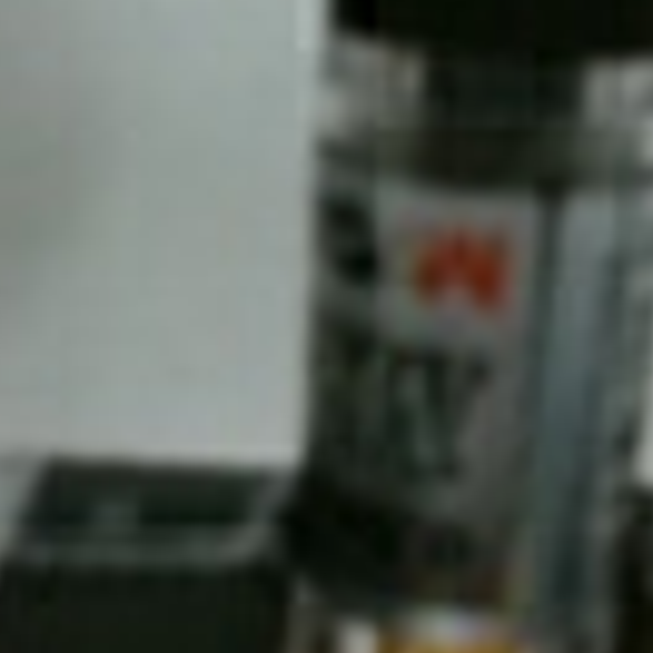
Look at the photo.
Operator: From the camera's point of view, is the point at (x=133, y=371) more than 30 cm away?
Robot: No
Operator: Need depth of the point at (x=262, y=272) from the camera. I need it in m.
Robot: 0.183
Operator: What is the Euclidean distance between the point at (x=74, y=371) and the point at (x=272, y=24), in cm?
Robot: 5.1
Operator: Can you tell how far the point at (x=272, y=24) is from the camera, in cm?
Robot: 17.0
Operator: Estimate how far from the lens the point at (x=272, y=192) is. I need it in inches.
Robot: 7.0
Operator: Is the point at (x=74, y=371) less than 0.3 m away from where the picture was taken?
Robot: Yes
